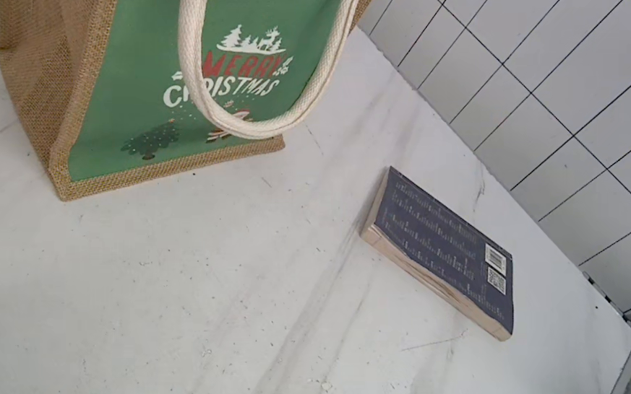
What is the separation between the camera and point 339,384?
41.3 cm

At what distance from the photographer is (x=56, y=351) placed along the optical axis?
12.06 inches

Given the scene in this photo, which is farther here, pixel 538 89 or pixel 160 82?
pixel 538 89

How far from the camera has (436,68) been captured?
854mm

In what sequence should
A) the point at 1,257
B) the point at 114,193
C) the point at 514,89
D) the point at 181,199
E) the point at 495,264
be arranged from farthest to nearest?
the point at 514,89 → the point at 495,264 → the point at 181,199 → the point at 114,193 → the point at 1,257

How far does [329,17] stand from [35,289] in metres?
0.287

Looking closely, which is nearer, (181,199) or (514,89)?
(181,199)

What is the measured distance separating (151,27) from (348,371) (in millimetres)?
303

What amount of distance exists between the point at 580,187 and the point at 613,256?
0.101 metres

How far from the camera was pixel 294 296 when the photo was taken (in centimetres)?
44.0

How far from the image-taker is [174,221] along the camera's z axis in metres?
0.418

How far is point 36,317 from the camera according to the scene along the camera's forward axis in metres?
0.311

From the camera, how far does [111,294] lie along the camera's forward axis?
34.9 centimetres

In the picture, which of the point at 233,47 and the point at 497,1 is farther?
the point at 497,1

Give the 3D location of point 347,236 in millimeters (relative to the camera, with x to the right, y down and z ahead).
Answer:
(30, 39, 524)

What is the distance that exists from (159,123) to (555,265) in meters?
0.561

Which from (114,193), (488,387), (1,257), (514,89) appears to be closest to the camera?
(1,257)

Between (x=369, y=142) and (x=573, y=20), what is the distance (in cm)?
32.7

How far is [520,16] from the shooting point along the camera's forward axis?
2.485 feet

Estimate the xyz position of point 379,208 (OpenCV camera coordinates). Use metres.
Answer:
(0.065, 0.011, 0.543)

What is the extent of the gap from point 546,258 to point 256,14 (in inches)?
21.20

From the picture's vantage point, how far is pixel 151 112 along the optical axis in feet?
1.195

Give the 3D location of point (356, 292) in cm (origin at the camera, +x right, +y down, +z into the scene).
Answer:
(3.6, 8.7, 48.3)
